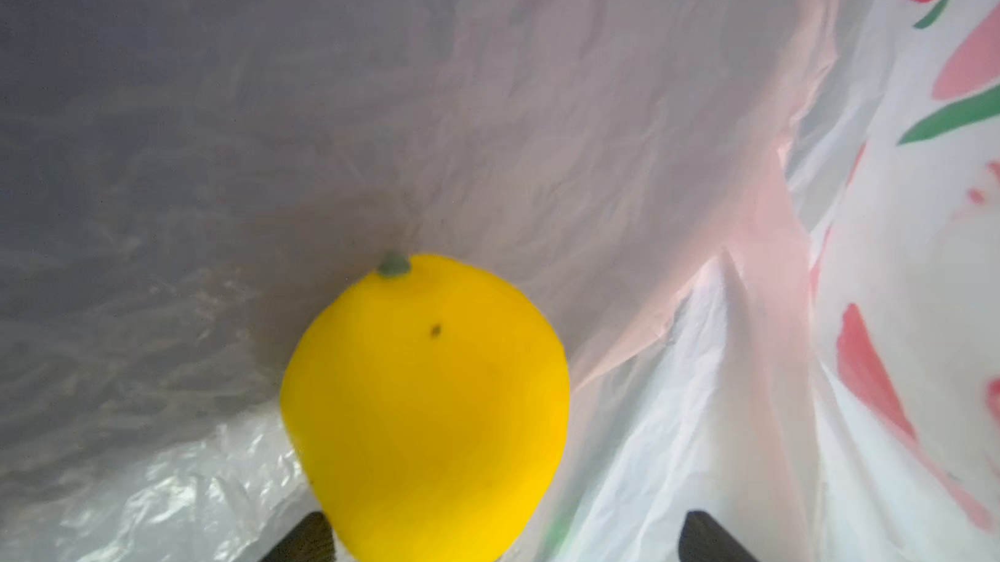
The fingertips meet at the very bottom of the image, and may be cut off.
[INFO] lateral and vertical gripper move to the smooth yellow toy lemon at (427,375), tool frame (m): left by 0.016, up by 0.040
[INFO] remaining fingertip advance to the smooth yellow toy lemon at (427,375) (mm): 6
